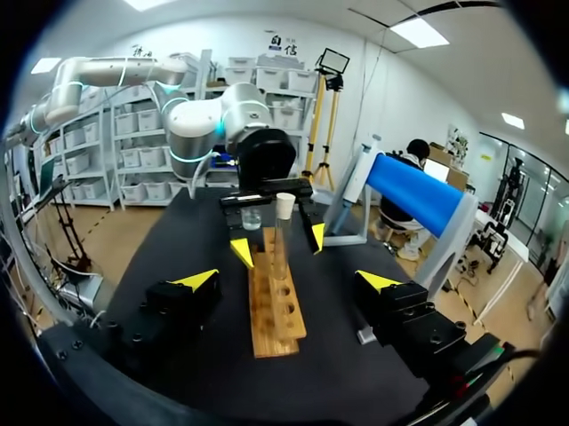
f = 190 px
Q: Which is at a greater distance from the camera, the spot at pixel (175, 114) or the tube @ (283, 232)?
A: spot at pixel (175, 114)
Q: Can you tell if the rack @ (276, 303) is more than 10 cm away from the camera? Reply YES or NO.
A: YES
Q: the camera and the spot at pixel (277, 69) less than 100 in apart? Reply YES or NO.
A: YES
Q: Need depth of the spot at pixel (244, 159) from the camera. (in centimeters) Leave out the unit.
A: 22.0
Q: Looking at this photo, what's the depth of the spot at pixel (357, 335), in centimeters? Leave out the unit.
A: 25.3
